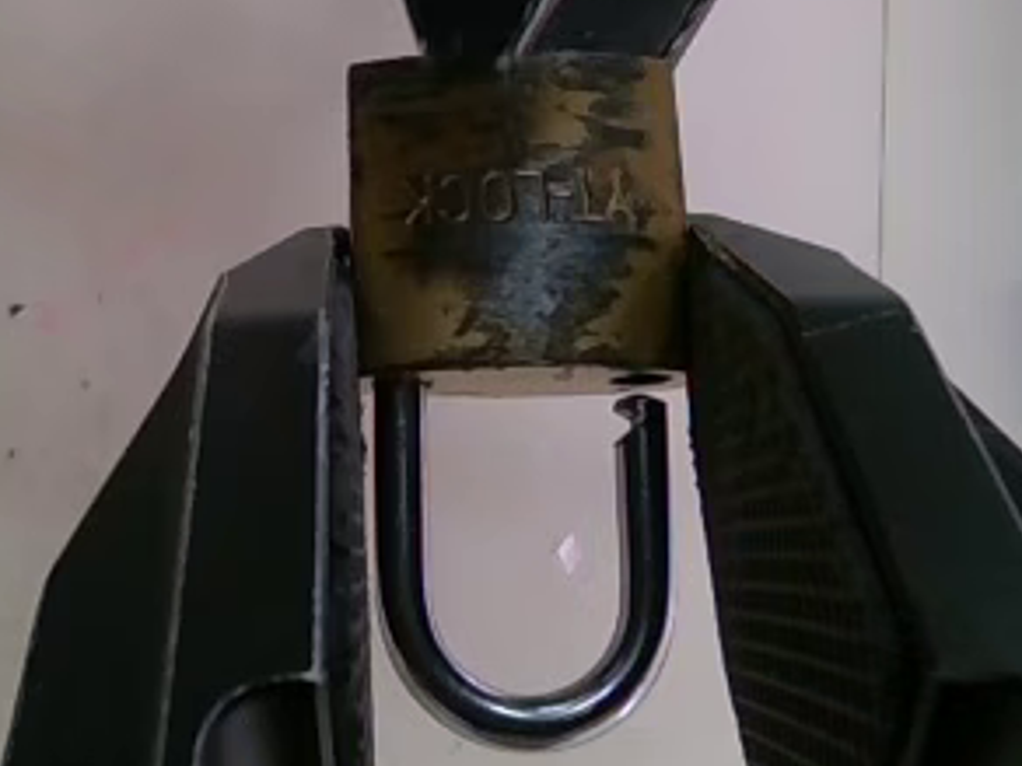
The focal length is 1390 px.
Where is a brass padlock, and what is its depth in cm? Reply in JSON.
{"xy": [516, 187], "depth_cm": 9.4}
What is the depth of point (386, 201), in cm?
9.6
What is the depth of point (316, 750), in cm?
6.2
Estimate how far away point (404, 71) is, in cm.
9.7
